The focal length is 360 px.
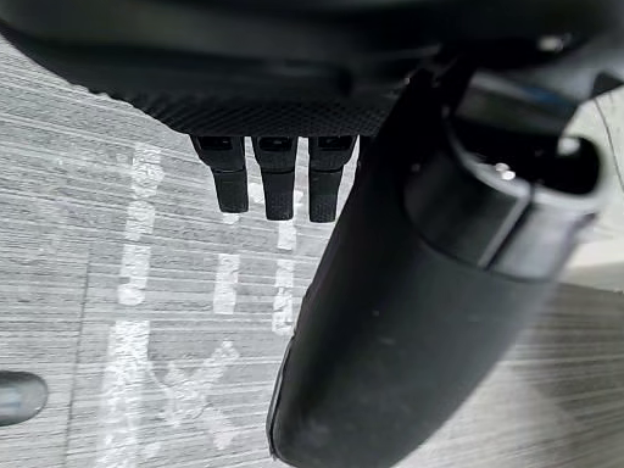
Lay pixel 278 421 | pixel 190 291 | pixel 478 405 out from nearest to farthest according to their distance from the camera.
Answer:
pixel 278 421 → pixel 190 291 → pixel 478 405

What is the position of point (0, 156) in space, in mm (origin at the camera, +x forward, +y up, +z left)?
(498, 110, 440)

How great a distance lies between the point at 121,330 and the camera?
1.801ft

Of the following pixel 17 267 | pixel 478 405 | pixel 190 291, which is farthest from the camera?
pixel 478 405

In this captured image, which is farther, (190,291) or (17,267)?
(190,291)

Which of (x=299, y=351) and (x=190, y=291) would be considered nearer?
(x=299, y=351)

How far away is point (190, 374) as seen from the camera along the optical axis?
59.6 centimetres

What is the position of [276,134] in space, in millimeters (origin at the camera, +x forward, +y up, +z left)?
(86, 24, 9)

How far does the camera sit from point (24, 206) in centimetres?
50.5

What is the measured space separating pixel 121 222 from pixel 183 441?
1.212ft

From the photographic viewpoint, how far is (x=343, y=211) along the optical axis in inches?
2.62

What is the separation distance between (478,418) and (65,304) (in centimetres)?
104.1

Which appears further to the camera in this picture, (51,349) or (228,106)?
(51,349)

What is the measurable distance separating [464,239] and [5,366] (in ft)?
2.06

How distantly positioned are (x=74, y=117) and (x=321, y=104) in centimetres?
63.4

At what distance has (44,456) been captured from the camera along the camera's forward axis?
18.79 inches

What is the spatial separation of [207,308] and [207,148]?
55.7 cm

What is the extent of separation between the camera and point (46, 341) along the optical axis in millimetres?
497

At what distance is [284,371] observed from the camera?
3.32 inches

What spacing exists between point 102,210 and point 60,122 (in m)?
0.14

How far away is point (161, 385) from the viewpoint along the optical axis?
0.57 metres

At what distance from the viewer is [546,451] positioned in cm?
117.4

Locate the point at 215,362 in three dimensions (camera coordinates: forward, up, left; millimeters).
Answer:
(621, -223, 168)
